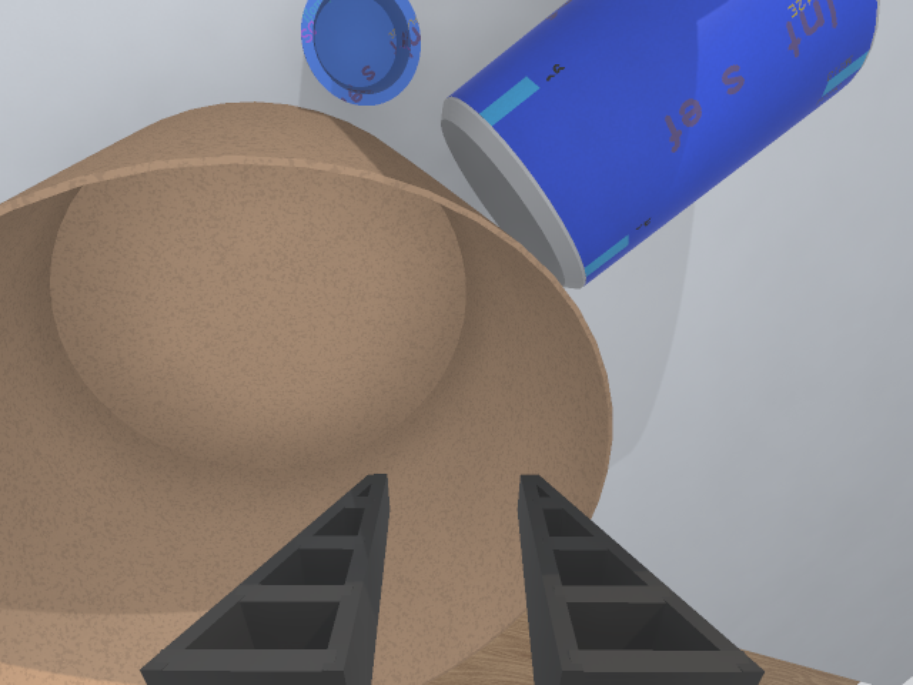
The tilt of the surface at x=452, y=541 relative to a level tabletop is 90 deg.
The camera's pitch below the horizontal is 57 deg.
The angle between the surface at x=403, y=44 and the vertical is 7 deg.
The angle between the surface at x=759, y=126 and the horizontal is 22 deg.
